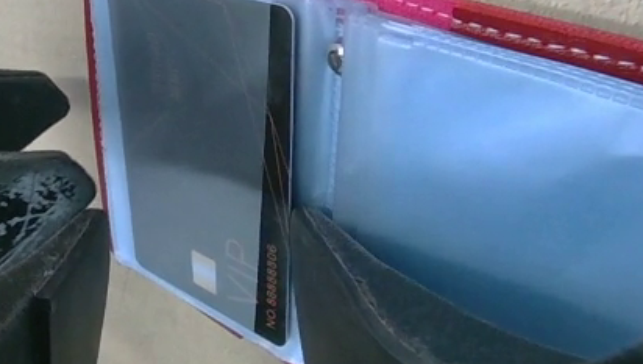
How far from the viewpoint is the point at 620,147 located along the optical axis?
0.332 feet

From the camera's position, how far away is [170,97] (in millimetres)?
154

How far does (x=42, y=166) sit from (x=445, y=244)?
0.078 m

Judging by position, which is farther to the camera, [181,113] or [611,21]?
[181,113]

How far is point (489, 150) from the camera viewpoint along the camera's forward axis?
0.113 meters

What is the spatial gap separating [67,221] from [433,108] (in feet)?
0.237

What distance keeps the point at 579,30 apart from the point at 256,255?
86 mm

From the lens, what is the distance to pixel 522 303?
11.9cm

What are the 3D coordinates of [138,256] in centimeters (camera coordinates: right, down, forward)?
(-5.3, 2.2, 19.1)

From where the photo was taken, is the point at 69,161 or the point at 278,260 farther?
the point at 278,260

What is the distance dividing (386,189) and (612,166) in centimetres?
3.9

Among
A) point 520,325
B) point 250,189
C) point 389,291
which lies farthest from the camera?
point 250,189

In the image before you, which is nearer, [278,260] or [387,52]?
[387,52]

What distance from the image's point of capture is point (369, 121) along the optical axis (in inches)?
4.95

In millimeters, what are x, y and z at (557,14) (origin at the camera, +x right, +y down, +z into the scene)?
(34, -25, 106)

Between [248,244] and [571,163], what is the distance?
77 millimetres

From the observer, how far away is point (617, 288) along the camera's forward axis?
0.108 metres

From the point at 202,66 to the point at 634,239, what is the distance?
8.6cm

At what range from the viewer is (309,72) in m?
0.130

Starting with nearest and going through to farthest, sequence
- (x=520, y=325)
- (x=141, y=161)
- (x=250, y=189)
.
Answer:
1. (x=520, y=325)
2. (x=250, y=189)
3. (x=141, y=161)

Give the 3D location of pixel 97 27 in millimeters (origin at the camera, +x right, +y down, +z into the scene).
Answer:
(-56, -39, 162)

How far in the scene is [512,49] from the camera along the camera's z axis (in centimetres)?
10.9

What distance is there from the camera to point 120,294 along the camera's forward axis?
9.09 inches
